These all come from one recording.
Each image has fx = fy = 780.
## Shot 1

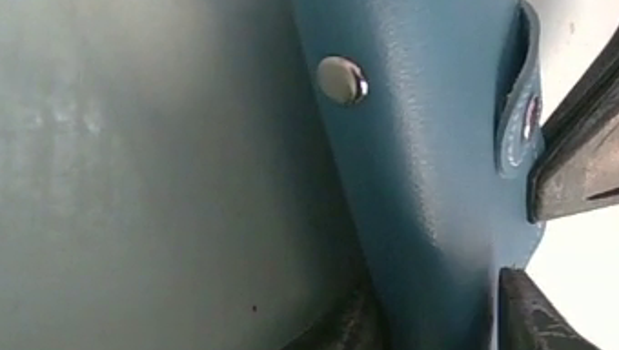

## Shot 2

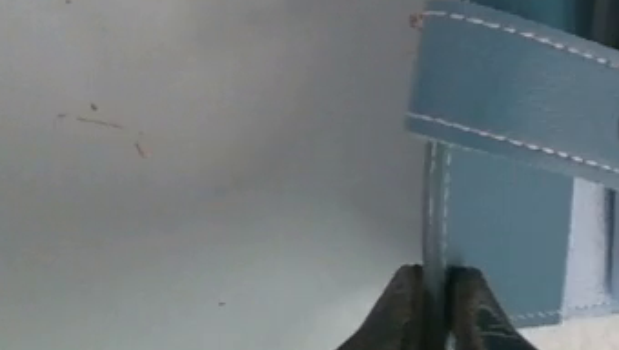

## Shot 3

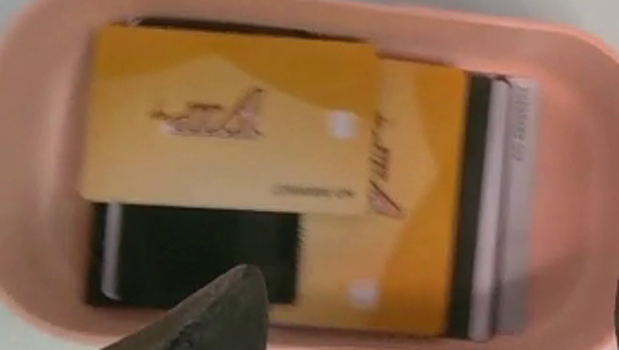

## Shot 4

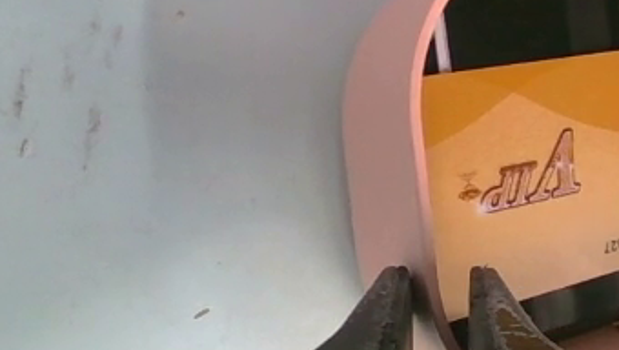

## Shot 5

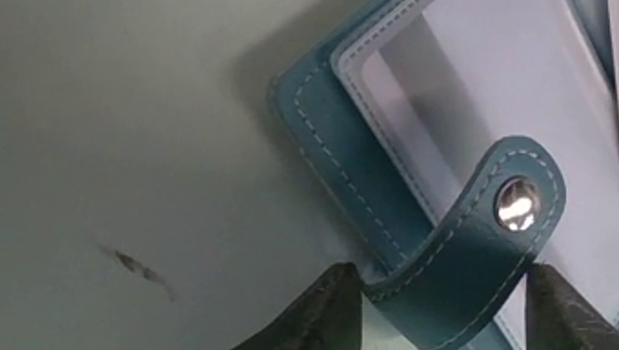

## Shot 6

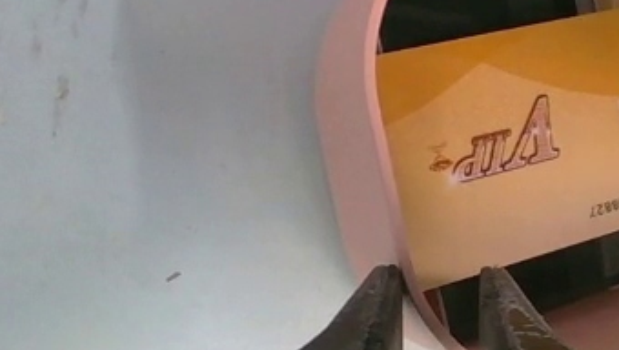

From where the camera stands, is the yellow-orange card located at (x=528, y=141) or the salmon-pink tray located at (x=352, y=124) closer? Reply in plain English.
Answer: Measured from the camera, the closer of the yellow-orange card located at (x=528, y=141) and the salmon-pink tray located at (x=352, y=124) is the salmon-pink tray.
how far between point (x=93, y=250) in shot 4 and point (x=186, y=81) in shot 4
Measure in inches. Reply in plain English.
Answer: The distance from point (x=93, y=250) in shot 4 to point (x=186, y=81) in shot 4 is 1.5 in.
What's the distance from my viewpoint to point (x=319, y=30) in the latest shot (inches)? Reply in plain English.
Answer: The depth of point (x=319, y=30) in the latest shot is 7.3 in.
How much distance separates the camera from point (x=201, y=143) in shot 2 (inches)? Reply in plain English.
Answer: Relative to the camera, point (x=201, y=143) in shot 2 sits at a depth of 6.6 in.
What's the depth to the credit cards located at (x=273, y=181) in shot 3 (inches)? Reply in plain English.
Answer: The camera sees the credit cards located at (x=273, y=181) in shot 3 at a depth of 9.7 in.
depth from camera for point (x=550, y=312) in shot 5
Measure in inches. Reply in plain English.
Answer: The scene depth at point (x=550, y=312) in shot 5 is 4.5 in.
